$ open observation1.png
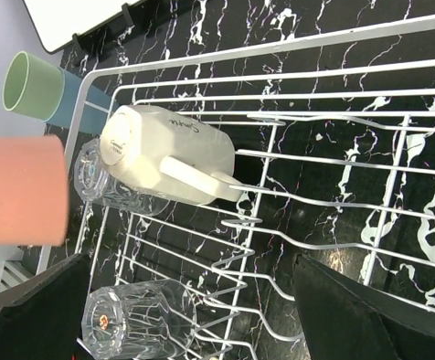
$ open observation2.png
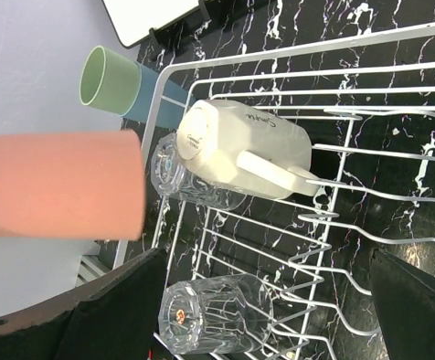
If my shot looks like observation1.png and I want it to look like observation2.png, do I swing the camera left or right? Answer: left
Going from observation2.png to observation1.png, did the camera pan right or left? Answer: right
